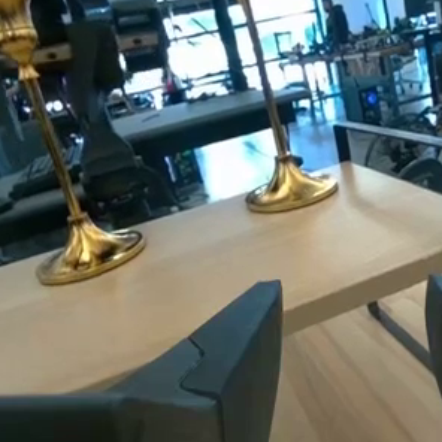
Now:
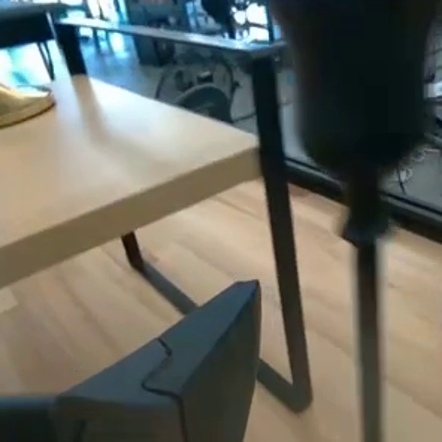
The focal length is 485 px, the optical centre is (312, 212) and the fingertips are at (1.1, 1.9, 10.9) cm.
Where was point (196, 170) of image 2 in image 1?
out of view
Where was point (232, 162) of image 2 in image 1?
out of view
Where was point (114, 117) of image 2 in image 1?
[382, 198]
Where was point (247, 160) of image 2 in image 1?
out of view
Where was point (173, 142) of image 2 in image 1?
[438, 220]
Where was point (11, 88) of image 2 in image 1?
[309, 178]
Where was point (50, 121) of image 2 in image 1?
[337, 201]
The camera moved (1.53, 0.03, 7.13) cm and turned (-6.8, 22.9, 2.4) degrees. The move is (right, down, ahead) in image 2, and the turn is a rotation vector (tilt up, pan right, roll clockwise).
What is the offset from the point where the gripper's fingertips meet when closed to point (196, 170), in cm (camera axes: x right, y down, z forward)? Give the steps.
In image 1: out of view, so can't triangulate
Depth by eye ≈ 16.3 cm
Right of the camera = (x − centre x) × depth ÷ focal length = (196 − 312) × 16.3 ÷ 485 = -3.9 cm
Down from the camera = (y − centre y) × depth ÷ focal length = (170 − 212) × 16.3 ÷ 485 = -1.4 cm
From the fingertips = (right, down, depth) − fingertips = (-3.9, -1.4, 16.3) − (1.1, 1.9, 10.9) = (-5.0, -3.3, 5.4) cm
Between the fingers? no
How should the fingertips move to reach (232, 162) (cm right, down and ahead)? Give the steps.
In image 1: out of view, so can't triangulate
Depth by eye ≈ 17.2 cm
Right of the camera = (x − centre x) × depth ÷ focal length = (232 − 312) × 17.2 ÷ 485 = -2.8 cm
Down from the camera = (y − centre y) × depth ÷ focal length = (162 − 212) × 17.2 ÷ 485 = -1.8 cm
From the fingertips = (right, down, depth) − fingertips = (-2.8, -1.8, 17.2) − (1.1, 1.9, 10.9) = (-3.9, -3.7, 6.3) cm
Between the fingers? no
